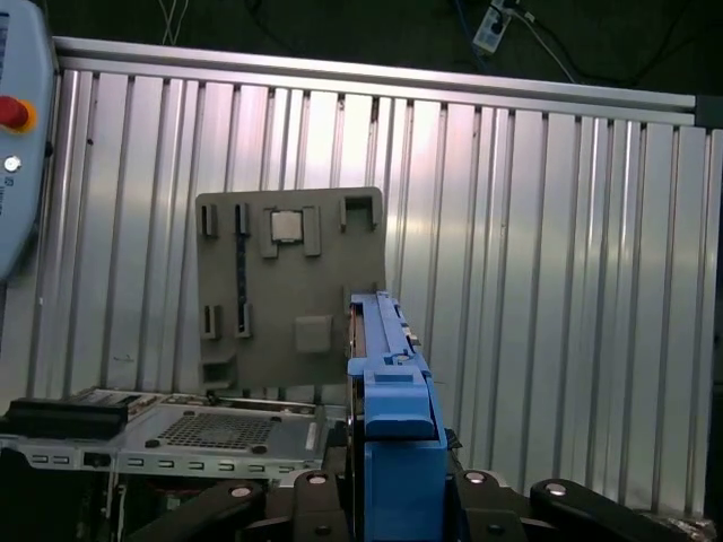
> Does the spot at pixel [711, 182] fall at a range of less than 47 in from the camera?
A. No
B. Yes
B
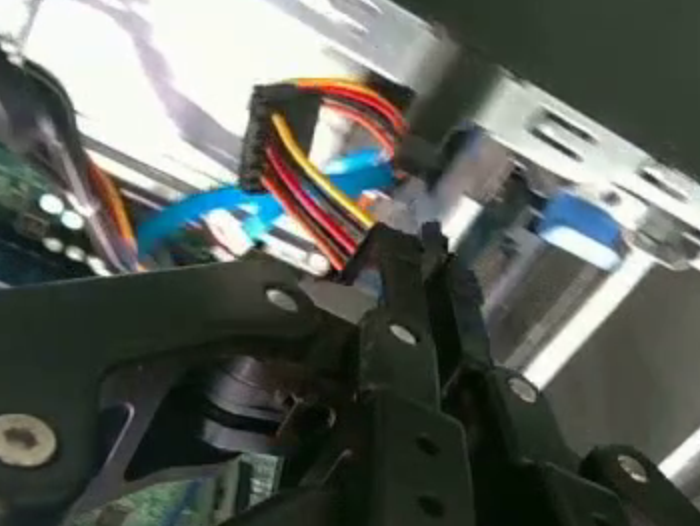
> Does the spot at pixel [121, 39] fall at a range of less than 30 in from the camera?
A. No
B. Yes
B
